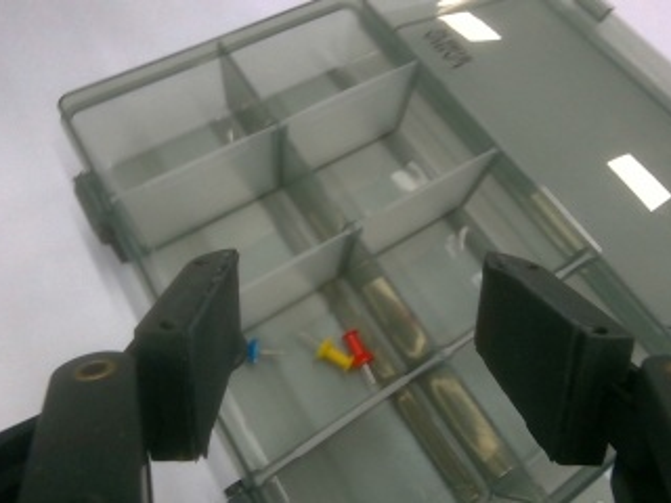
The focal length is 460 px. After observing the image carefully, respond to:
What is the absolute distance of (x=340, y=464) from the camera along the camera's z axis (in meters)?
0.16

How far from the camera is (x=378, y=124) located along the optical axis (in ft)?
0.66

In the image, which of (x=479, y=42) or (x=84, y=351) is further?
(x=479, y=42)

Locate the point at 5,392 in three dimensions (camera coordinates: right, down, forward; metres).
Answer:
(-0.117, 0.050, 0.156)

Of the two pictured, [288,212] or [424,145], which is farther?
[424,145]

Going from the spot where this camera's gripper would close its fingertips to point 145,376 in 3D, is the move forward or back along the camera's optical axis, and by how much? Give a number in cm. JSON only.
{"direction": "back", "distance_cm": 4.9}

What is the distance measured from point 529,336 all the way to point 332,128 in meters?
0.13

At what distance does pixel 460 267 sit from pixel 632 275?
0.08 metres

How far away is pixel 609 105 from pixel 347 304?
0.18 m

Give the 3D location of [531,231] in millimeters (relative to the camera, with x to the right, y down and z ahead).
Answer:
(85, -9, 202)

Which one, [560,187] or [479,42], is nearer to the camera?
[560,187]

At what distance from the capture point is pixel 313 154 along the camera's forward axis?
7.53 inches

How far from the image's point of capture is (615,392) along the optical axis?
0.07 m

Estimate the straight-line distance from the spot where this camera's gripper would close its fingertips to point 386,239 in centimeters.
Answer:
7.0

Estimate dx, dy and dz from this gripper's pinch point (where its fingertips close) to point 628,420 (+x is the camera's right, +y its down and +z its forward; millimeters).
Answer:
(37, 17, -47)

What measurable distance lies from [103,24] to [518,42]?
0.724 feet

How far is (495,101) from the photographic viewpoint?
233 mm

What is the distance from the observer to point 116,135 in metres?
0.18

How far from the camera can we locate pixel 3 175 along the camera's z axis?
0.622ft

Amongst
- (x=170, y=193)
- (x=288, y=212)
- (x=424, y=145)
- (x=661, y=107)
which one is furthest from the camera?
(x=661, y=107)

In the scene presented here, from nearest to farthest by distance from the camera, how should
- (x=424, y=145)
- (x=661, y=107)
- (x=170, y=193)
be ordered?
(x=170, y=193)
(x=424, y=145)
(x=661, y=107)

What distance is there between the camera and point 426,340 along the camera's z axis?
0.14 metres

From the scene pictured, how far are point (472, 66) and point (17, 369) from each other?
248mm

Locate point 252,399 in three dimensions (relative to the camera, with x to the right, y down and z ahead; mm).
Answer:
(-30, 53, 164)

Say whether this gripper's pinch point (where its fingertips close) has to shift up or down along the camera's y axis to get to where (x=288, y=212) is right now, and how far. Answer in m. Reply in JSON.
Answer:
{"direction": "up", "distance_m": 0.023}

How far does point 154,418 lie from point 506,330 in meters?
0.06

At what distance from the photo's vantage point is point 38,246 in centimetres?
17.9
